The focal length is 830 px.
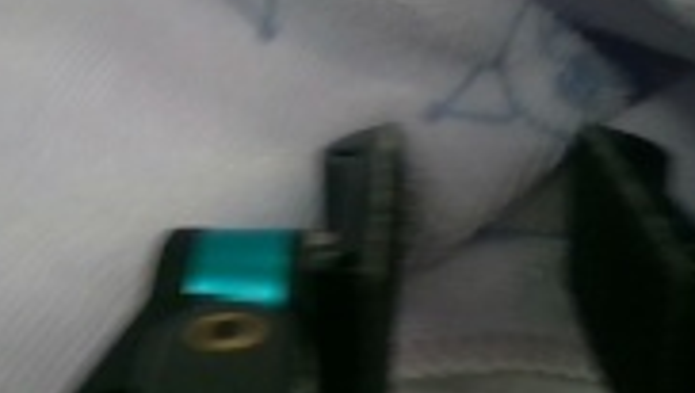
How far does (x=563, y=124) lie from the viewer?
10.4 centimetres

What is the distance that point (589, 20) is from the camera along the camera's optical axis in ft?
0.341

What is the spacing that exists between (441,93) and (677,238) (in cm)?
3.9

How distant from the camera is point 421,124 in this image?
0.105m

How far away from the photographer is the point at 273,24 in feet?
0.382

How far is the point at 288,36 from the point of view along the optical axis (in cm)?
11.5

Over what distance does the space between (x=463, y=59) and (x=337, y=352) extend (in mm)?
47

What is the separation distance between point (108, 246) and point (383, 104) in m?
0.039

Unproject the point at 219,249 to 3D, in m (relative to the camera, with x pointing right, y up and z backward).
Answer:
(-0.012, -0.005, -0.083)

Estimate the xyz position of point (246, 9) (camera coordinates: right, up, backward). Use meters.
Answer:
(-0.014, 0.027, -0.118)

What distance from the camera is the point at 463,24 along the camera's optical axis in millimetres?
106

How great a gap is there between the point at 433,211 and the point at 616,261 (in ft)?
0.084

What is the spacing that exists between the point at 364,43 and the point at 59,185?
4.6cm

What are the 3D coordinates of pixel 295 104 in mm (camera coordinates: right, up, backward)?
(-7, 13, -114)

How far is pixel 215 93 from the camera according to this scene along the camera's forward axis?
11.8 centimetres

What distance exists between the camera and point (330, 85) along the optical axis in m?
0.112

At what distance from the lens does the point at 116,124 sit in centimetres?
11.9

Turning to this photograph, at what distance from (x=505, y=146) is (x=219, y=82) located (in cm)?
4.2
